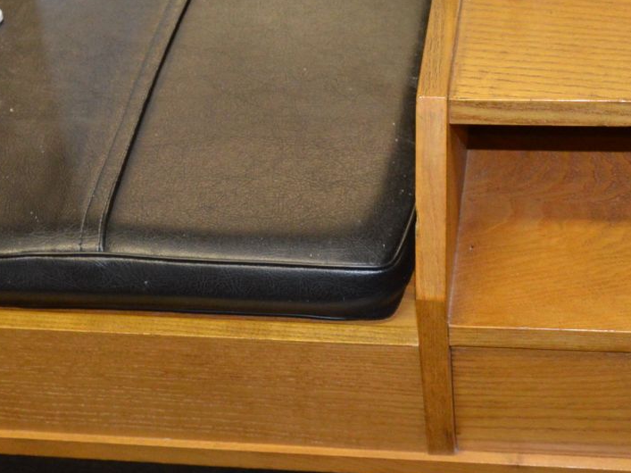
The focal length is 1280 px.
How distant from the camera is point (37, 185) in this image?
108 cm

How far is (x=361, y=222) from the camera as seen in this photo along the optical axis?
3.31ft

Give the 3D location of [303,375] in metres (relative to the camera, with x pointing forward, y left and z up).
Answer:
(1.04, 0.01, -0.11)

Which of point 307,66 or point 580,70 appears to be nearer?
point 580,70

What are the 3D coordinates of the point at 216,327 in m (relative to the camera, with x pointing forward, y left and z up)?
(1.03, 0.08, -0.07)

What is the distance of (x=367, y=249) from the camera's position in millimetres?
988

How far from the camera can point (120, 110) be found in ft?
3.71

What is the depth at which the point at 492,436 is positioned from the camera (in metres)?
1.05

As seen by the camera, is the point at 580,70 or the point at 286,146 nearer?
the point at 580,70

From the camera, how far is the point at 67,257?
1.03 meters

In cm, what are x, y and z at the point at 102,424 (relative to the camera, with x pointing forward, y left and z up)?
(112, 18, -16)

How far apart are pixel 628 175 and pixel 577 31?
0.22 m

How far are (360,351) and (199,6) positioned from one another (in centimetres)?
43

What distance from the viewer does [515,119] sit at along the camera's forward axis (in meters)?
0.89

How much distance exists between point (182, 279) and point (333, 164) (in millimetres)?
158

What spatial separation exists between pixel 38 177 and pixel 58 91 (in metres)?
0.11

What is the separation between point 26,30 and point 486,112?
55cm

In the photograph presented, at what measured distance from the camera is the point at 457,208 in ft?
3.48

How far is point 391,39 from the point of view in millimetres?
1197

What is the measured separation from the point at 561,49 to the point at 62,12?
1.81 ft

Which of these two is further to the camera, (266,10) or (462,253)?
(266,10)
